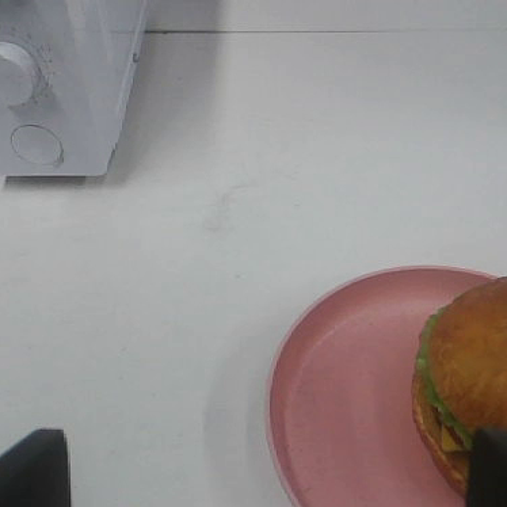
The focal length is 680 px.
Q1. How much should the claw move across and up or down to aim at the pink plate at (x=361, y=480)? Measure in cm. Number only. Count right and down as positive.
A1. [+5.3, +14.8]

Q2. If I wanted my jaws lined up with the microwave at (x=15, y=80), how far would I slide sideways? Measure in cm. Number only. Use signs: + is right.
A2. -15.5

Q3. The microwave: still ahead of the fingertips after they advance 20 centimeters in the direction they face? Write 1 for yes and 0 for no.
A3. 1

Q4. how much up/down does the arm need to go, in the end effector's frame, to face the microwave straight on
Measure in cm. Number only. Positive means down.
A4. -4.8

